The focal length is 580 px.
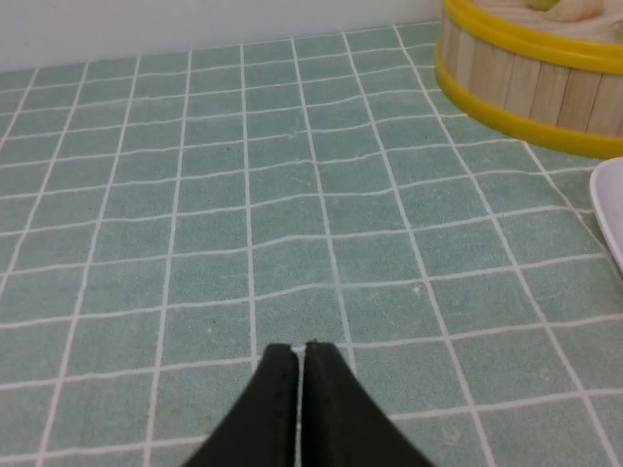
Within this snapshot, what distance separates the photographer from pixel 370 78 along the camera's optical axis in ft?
1.592

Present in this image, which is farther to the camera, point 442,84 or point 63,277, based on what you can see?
point 442,84

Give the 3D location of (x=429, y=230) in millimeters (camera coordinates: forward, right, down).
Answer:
(344, 69, -2)

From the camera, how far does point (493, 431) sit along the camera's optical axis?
0.248 m

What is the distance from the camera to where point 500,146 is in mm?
401

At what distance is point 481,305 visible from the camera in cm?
29.9

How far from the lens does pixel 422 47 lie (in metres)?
0.519

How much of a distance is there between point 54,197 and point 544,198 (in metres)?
0.314

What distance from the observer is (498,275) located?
314 mm

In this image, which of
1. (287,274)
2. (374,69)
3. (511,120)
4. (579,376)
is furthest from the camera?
(374,69)

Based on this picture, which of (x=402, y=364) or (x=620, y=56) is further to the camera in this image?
(x=620, y=56)

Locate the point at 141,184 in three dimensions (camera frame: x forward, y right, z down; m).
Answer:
(0.397, -0.116, -0.034)

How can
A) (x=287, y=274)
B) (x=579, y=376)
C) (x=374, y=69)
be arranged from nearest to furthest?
1. (x=579, y=376)
2. (x=287, y=274)
3. (x=374, y=69)

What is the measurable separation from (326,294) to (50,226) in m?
0.187

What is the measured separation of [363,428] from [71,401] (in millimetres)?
229

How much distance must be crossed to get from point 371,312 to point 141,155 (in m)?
0.219

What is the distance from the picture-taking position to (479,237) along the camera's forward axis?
33.5cm

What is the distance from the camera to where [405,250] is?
13.10 inches

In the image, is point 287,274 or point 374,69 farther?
point 374,69

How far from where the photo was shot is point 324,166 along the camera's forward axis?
39.8cm

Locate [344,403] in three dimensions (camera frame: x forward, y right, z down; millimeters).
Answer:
(89, 5, 26)

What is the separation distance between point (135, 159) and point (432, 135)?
21.2 cm

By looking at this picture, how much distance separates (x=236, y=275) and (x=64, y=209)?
0.455 ft
